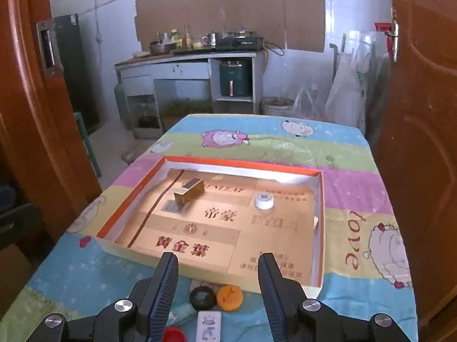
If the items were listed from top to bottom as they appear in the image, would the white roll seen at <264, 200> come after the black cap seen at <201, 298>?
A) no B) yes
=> A)
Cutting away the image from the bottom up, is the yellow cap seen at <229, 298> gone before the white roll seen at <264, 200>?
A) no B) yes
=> B)
